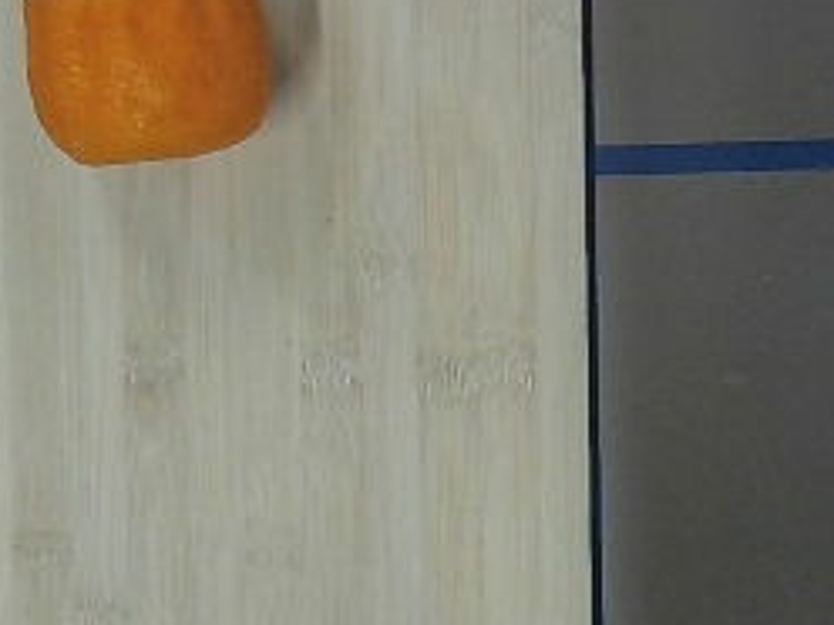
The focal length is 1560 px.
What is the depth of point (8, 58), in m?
0.504
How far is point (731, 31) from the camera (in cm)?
51.3
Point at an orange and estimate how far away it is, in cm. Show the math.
Pixel: (146, 48)
Endpoints: (28, 54), (270, 33)
Size in pixels = √((270 − 28)² + (54 − 33)²) = 243 px
Real size ≈ 6.8 cm
Depth = focal length × real size ÷ size in pixels = 1560 × 6.8 ÷ 243 = 43.7 cm
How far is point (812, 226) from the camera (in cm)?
51.6
